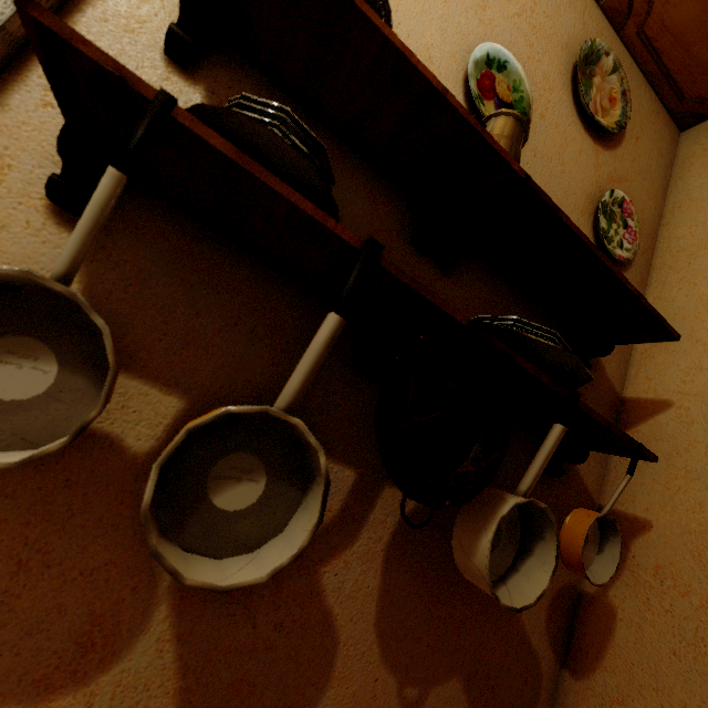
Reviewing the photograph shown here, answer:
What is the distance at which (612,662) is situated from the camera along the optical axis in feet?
3.62

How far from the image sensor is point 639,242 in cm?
157

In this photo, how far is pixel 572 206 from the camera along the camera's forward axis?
136 cm

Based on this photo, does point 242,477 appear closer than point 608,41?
Yes

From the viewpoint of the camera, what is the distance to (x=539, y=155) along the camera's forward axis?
1.28 m

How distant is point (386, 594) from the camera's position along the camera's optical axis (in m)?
0.91

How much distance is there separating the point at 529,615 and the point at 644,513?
0.52m

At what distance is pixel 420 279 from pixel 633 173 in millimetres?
1331

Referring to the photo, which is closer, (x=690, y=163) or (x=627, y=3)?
(x=627, y=3)

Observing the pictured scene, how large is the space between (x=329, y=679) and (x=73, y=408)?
83cm

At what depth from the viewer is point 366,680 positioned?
0.87m

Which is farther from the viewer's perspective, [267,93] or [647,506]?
[647,506]

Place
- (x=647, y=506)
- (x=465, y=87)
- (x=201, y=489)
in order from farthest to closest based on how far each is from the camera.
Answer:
(x=647, y=506) → (x=465, y=87) → (x=201, y=489)

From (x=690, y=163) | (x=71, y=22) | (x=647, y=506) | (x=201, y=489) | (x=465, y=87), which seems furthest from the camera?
(x=690, y=163)

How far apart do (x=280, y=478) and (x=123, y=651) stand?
436mm

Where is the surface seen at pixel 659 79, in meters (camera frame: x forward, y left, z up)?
(1.65, -1.43, 1.28)

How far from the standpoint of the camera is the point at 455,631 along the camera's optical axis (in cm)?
100

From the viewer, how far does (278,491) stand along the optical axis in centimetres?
65

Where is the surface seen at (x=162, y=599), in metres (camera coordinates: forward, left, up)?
(0.69, 0.37, -0.48)

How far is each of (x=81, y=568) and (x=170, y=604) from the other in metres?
0.18

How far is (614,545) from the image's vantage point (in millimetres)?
973

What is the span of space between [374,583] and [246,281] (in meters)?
0.81

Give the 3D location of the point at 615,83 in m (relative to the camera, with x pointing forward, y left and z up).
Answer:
(1.49, -1.10, 1.14)
